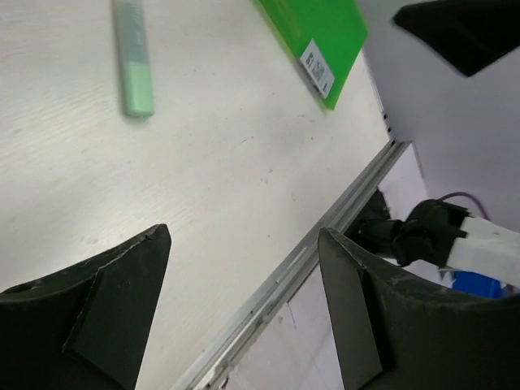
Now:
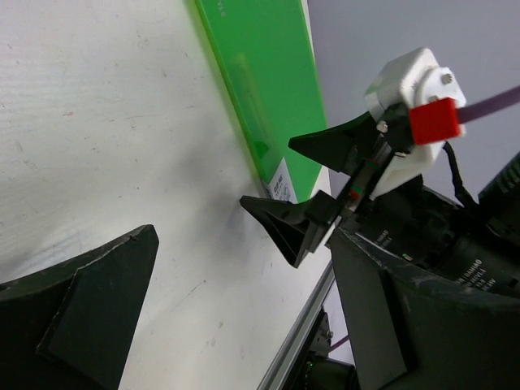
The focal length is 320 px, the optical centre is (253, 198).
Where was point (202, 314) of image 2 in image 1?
[253, 159]
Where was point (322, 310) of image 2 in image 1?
[375, 189]
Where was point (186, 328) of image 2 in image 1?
[242, 165]
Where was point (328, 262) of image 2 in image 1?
[380, 152]
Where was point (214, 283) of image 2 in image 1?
[260, 140]
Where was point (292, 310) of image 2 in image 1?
[341, 181]
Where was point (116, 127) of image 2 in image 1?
[175, 34]
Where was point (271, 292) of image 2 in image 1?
[315, 160]
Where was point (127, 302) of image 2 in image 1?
on the gripper
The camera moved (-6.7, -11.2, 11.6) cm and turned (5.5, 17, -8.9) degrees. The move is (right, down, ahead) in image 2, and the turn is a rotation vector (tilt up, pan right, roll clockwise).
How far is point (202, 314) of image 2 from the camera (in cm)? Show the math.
In image 1: (253, 159)
Lens distortion: small
Without the rotation = (253, 159) rotated by (-5.5, -17, 8.9) degrees = (160, 182)
Disparity in y = 182 - 314 = -132 px
Pixels from centre = 182 - 198 = -16 px
Depth = (focal length × move down - pixels from centre × move ahead) / disparity = (320 × (-11.2) - (-16) × 11.6) / (-132) = (-3584 - (-185.6)) / (-132) = -3398.4 / (-132) = 25.7 cm
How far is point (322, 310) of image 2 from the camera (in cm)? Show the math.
In image 1: (375, 189)
Lens distortion: small
Without the rotation = (375, 189) rotated by (-5.5, -17, 8.9) degrees = (273, 230)
Disparity in y = 230 - 310 = -80 px
Pixels from centre = 230 - 198 = 32 px
Depth = (focal length × move down - pixels from centre × move ahead) / disparity = (320 × (-11.2) - 32 × 11.6) / (-80) = (-3584 - 371.2) / (-80) = -3955.2 / (-80) = 49.4 cm
